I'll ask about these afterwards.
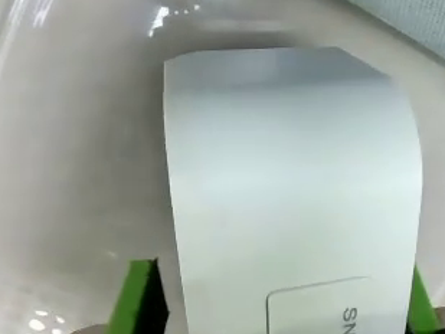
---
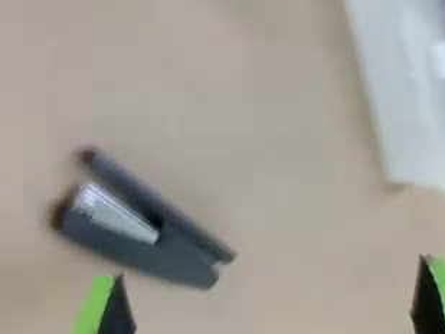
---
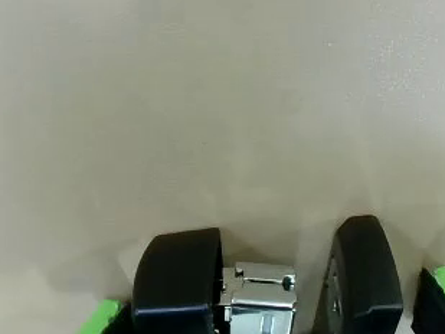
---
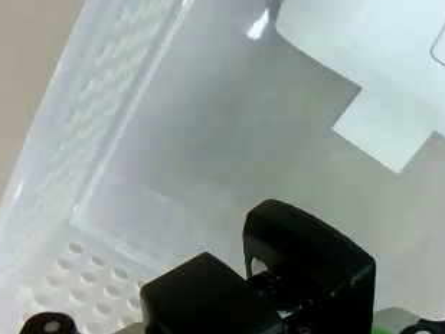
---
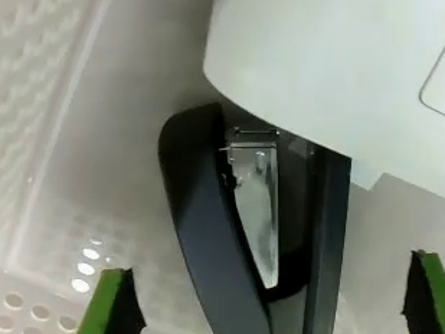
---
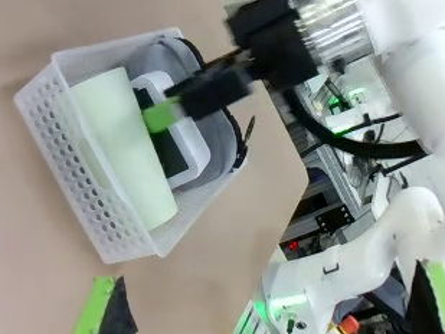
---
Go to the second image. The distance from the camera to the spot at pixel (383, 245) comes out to 0.453 m.
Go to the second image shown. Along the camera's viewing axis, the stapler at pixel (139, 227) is 0.322 m out.
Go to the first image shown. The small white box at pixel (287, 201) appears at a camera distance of 0.087 m.
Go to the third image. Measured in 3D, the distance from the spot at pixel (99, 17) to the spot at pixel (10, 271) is 0.076 m.
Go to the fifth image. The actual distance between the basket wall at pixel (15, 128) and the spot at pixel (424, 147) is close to 0.107 m.
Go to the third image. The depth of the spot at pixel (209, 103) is 0.111 m.
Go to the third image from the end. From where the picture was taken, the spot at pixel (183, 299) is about 0.108 m away.
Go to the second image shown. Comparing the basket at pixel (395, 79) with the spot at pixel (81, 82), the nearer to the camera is the spot at pixel (81, 82).
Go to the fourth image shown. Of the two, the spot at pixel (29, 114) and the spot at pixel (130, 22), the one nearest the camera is the spot at pixel (130, 22).
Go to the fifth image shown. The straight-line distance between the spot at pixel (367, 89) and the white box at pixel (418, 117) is 0.012 m.
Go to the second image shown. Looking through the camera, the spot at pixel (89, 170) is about 0.334 m away.
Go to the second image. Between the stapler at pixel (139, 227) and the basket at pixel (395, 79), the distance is 0.242 m.
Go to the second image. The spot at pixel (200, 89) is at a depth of 0.371 m.
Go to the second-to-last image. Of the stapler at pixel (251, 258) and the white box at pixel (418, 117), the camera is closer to the white box.
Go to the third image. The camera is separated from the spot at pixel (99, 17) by 0.102 m.
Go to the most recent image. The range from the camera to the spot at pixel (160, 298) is 0.567 m.
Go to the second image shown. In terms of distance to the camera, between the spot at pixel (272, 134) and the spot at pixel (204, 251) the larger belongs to the spot at pixel (272, 134).
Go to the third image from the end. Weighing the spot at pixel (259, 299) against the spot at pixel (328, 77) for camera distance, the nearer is the spot at pixel (259, 299).
